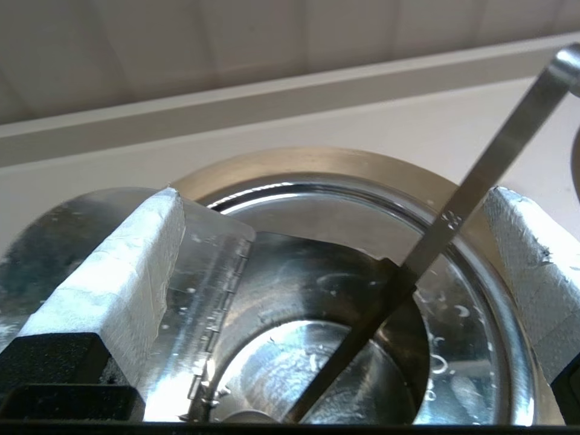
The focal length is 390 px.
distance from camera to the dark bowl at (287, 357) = 0.218 m
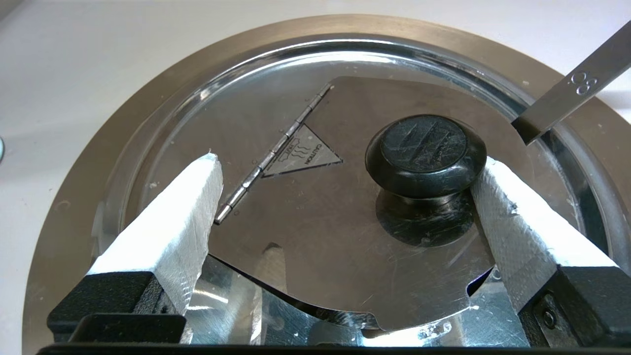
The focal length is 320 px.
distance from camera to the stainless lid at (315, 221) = 0.151 m
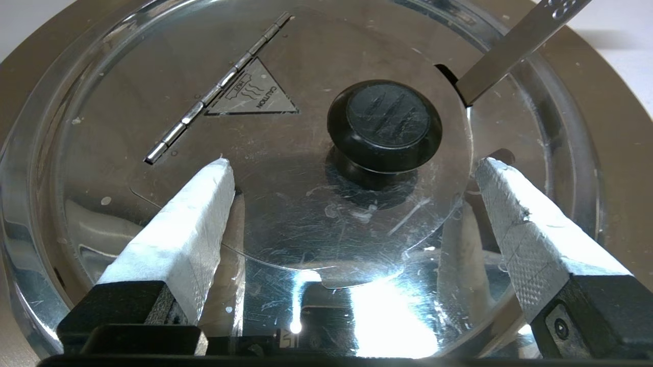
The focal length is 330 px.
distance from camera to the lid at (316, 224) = 0.128 m
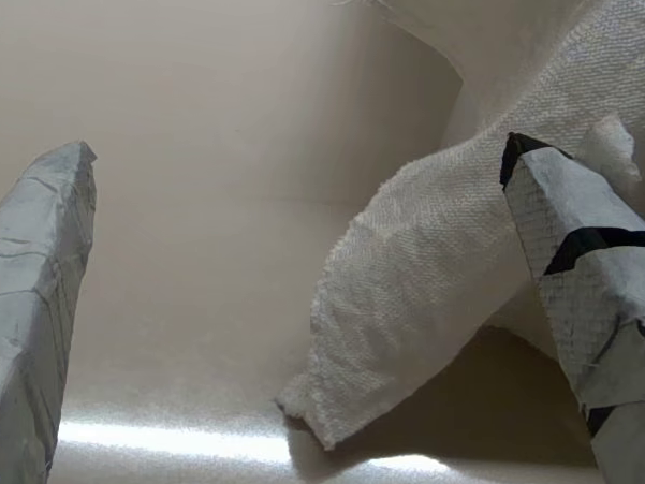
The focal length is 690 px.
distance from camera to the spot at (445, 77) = 0.284 m
